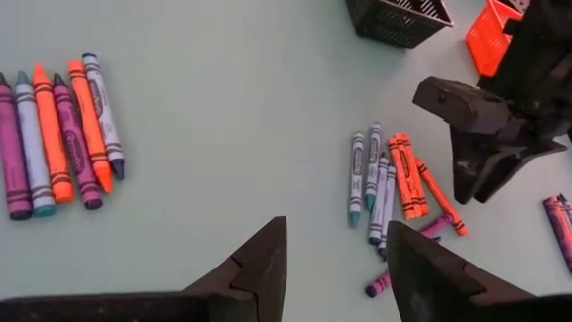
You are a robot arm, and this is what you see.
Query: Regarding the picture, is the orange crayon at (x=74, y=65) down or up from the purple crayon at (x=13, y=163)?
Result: up
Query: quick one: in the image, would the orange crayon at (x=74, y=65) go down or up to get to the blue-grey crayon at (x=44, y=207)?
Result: down
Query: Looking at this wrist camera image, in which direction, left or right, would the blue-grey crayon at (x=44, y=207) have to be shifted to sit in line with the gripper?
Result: right
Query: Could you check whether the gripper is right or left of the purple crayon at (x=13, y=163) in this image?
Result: right
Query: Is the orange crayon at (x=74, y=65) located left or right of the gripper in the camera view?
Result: left
